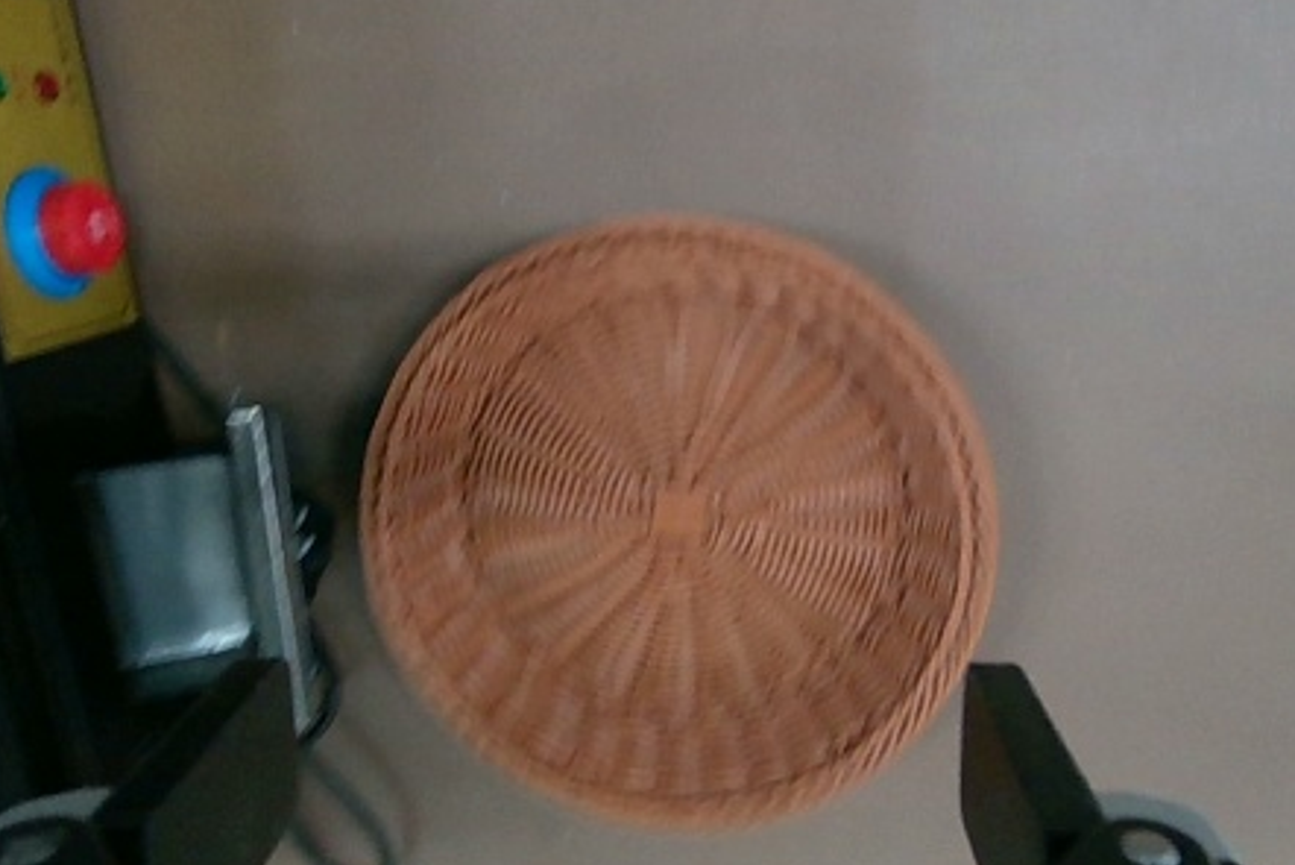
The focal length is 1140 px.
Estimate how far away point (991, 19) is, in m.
0.526
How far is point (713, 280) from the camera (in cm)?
52.3
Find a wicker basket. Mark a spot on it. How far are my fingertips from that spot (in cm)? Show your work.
Where the fingertips would meet: pixel (638, 676), depth ≈ 16.3 cm
Wicker basket: pixel (678, 479), depth ≈ 55.0 cm
Forward = object depth - fingertip depth = 55.0 - 16.3 = 38.7 cm
Right of the fingertips ≈ -0.9 cm
Down from the fingertips ≈ 2.8 cm
Distance = sqrt(forward^2 + right^2 + down^2) = sqrt(38.7^2 + (-0.9)^2 + 2.8^2) = 38.8 cm
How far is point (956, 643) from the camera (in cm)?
51.7
